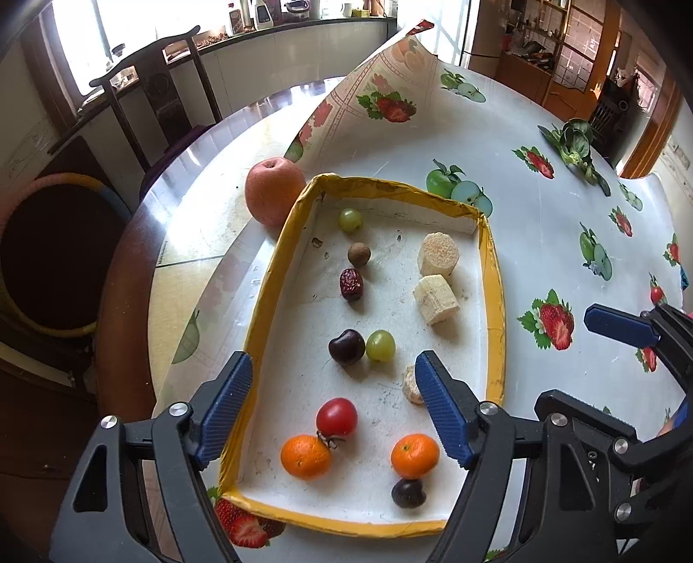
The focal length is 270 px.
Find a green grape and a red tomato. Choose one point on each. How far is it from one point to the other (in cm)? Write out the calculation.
Green grape: at (381, 343), depth ≈ 20.0 cm
Red tomato: at (338, 419), depth ≈ 16.8 cm
Difference in the image plane ≈ 5.9 cm
Depth difference = 20.0 - 16.8 = 3.2 cm
Straight-line distance = √(difference in the image plane² + depth difference²) = √(5.9² + 3.2²) = 6.7 cm
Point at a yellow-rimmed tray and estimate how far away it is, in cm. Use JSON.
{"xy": [302, 309], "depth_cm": 23.6}
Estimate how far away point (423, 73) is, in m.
0.344
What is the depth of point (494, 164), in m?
0.301
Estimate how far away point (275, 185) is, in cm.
24.4
